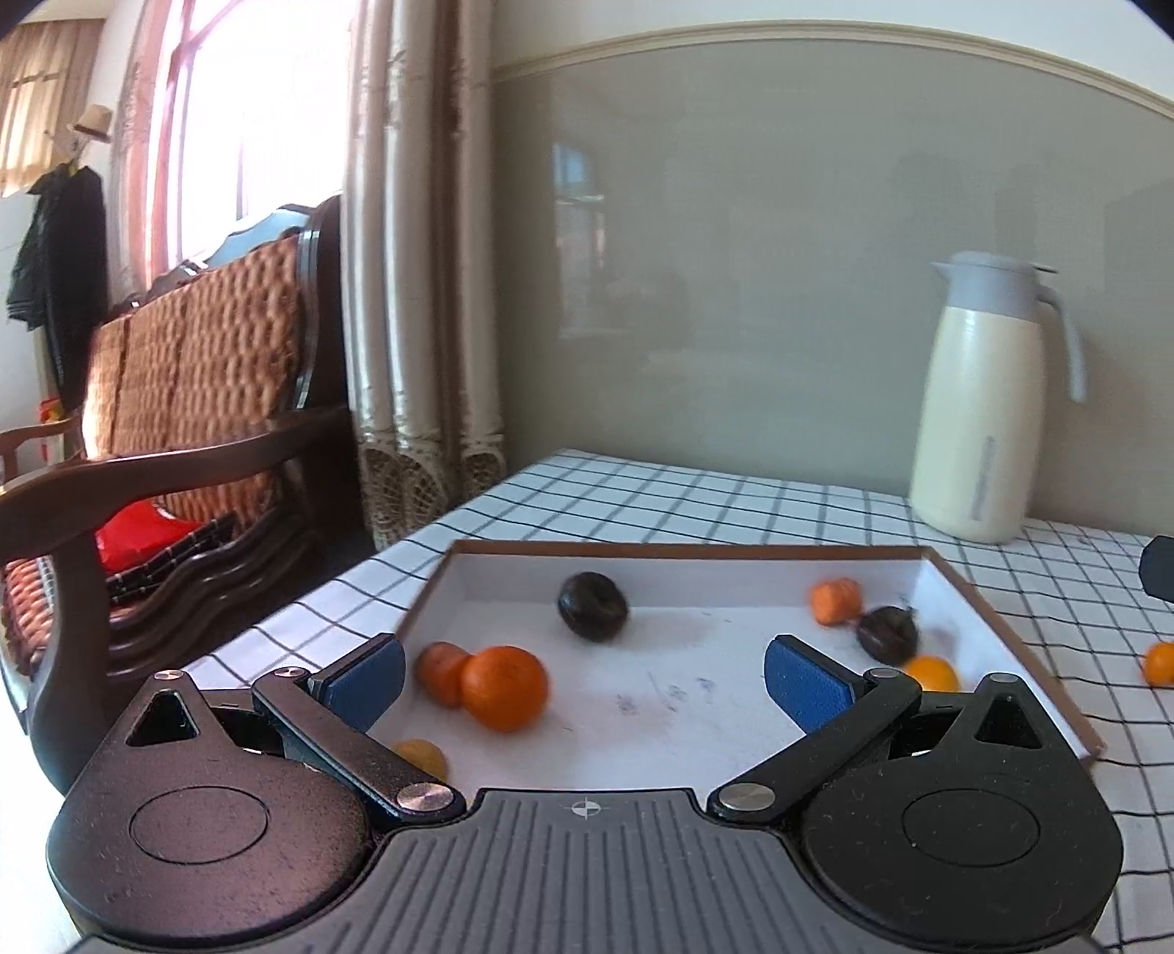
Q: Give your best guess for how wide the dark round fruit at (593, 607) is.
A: 1.7 in
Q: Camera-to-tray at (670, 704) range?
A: 10.6 in
